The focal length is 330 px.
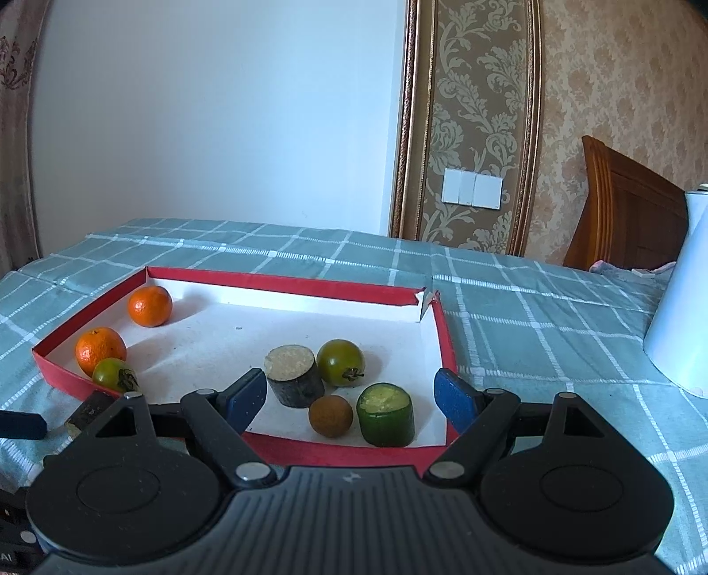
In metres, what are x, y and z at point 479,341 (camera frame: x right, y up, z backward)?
(0.125, -0.045, -0.302)

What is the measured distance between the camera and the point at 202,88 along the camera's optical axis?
69.8 cm

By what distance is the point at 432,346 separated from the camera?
0.27m

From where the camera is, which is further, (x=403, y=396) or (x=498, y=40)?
(x=498, y=40)

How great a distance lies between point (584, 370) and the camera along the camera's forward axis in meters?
0.26

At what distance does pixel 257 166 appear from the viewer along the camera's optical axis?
31.76 inches

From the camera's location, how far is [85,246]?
19.22 inches

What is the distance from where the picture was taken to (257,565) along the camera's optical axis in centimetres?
3.3

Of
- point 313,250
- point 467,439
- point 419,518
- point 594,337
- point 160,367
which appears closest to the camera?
point 419,518

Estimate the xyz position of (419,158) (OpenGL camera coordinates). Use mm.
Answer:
(165, 328, -741)

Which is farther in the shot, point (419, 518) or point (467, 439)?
point (467, 439)

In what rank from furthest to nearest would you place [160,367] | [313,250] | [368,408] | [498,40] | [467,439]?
[498,40] > [313,250] > [160,367] > [368,408] > [467,439]

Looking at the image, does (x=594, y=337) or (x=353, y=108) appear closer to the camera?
(x=594, y=337)

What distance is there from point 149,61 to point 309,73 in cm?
48.0

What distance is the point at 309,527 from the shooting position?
0.138 ft

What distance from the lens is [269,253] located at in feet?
1.59

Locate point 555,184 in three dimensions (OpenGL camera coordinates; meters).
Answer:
(0.638, 0.344, -0.851)

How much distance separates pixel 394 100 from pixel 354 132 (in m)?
0.14

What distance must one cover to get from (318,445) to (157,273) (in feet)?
0.94

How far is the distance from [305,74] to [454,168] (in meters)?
0.46

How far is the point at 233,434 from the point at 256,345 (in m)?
0.21

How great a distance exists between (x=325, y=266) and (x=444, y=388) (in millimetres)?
351

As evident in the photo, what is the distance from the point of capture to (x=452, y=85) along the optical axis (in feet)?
2.21
